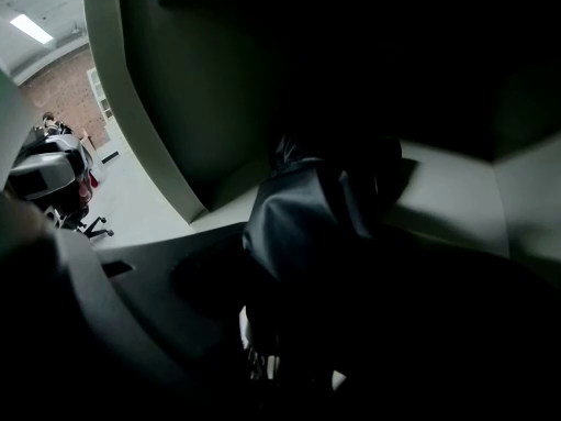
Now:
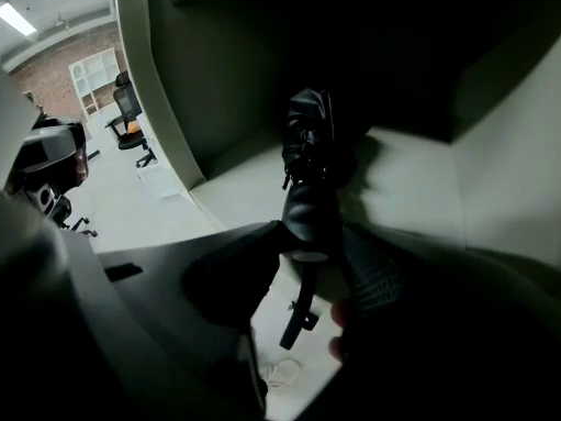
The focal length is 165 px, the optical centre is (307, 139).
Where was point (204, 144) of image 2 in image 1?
[205, 165]
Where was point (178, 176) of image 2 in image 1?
[173, 207]
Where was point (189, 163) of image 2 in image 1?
[185, 191]
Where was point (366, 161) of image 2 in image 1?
[396, 187]
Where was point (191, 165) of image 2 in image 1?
[188, 194]
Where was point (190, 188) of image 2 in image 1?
[190, 221]
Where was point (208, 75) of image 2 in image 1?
[204, 85]
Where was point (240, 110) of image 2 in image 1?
[246, 124]
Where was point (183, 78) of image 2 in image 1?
[174, 91]
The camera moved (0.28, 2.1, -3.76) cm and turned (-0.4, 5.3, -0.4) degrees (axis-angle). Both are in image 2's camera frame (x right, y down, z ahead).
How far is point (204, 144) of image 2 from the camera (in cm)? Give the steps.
In image 1: (205, 165)
Lens distortion: too large to triangulate
Estimated depth ≈ 19.4 cm
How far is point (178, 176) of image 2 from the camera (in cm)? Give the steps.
In image 1: (173, 207)
Lens distortion: too large to triangulate
Estimated depth ≈ 14.6 cm
